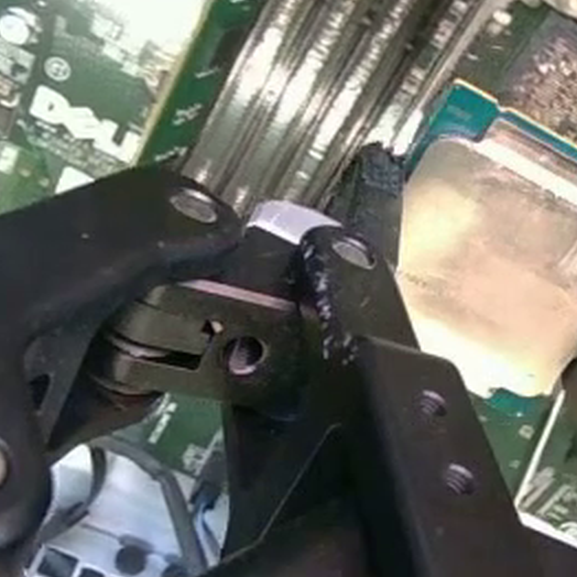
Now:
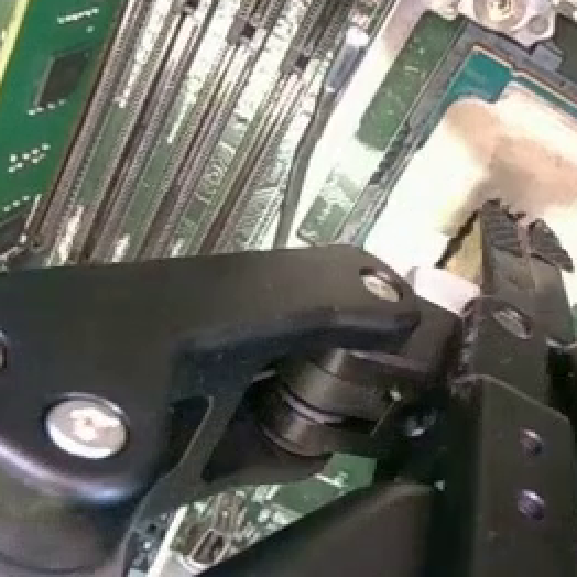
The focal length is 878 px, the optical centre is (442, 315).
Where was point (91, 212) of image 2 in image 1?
[221, 164]
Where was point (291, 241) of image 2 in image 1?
hidden
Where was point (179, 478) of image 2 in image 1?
on the gripper
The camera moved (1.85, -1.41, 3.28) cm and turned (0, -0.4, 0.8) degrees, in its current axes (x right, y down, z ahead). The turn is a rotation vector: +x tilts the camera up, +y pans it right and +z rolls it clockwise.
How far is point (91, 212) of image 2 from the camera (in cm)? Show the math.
In image 1: (221, 164)
Lens distortion: small
With the camera's turn undone = (221, 164) rotated by (0, 0.4, -0.8) degrees = (225, 167)
Shift in x = 225 - 91 = 134 px
Pixels from centre = 225 - 442 = -217 px
Depth = (focal length * move right - pixels from centre * move ahead) / shift = (878 * 1.85 - (-217) * 3.28) / 134 = (1624.3 - (-711.76)) / 134 = 2336.06 / 134 = 17.4 cm
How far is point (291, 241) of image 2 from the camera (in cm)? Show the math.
In image 1: hidden, so can't triangulate
Estimated depth ≈ 17.5 cm
